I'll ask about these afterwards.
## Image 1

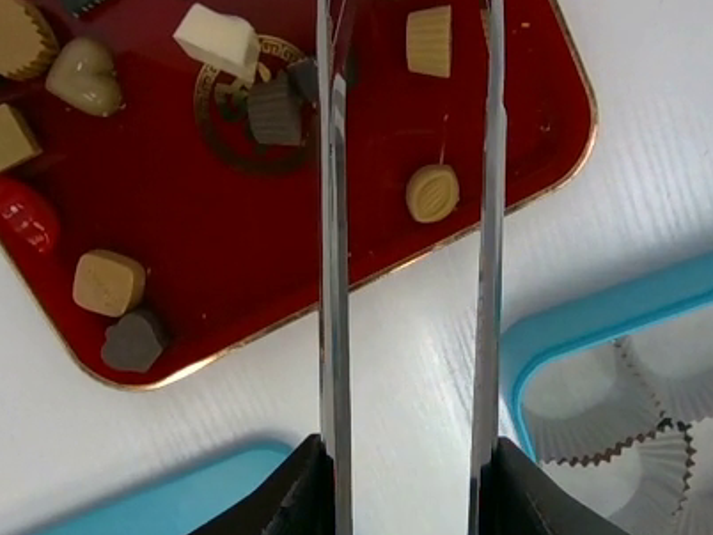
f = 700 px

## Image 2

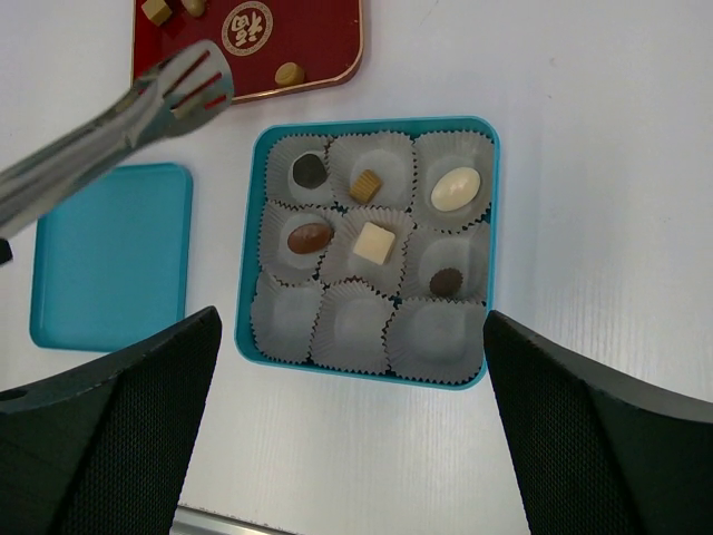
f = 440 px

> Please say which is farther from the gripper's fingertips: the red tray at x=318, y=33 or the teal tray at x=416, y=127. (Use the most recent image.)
The red tray
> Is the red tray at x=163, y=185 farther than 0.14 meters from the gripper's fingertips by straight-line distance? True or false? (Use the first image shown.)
True
